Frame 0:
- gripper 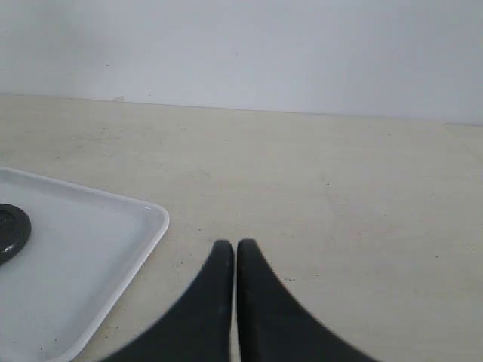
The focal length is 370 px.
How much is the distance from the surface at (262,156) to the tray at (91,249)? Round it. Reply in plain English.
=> They're about 0.26m apart.
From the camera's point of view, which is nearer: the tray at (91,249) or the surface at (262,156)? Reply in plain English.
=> Should be the tray at (91,249).
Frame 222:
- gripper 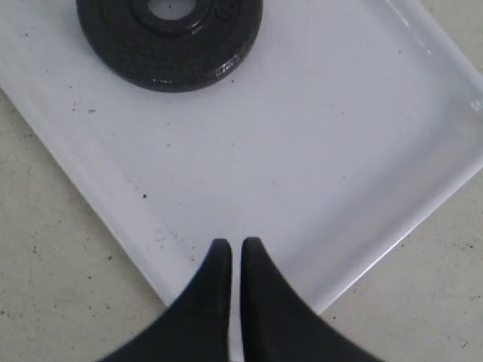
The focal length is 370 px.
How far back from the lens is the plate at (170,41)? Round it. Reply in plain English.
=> Somewhere near 0.18m.
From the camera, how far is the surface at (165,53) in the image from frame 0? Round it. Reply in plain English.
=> Roughly 0.62m.
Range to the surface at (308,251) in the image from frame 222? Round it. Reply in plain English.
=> It's 0.19m away.
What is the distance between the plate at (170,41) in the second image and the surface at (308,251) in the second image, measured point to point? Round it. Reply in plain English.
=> About 0.13m.
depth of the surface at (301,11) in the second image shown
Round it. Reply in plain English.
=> Somewhere near 0.21m.
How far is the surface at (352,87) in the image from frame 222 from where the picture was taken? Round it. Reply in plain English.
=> The surface at (352,87) in the image from frame 222 sits about 0.20m away.
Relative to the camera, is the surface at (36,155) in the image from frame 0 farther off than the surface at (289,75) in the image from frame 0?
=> nope
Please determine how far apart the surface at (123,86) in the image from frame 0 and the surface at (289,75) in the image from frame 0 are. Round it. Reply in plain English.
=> Just about 0.29m.
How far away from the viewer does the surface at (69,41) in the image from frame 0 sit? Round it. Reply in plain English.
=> 0.62m, roughly.
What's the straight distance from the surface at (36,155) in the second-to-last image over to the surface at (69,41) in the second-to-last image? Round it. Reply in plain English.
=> Approximately 0.22m.
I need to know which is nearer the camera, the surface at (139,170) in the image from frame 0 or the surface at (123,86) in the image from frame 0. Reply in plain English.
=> Closer: the surface at (139,170) in the image from frame 0
